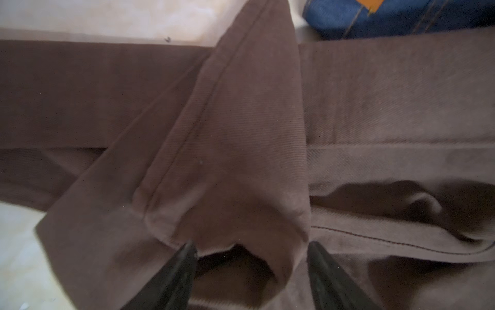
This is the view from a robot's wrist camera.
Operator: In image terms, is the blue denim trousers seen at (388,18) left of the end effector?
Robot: no
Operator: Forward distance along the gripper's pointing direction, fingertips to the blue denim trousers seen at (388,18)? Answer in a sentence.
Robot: The blue denim trousers seen at (388,18) lies ahead of the gripper tips, along the gripper axis, by 0.102 metres.
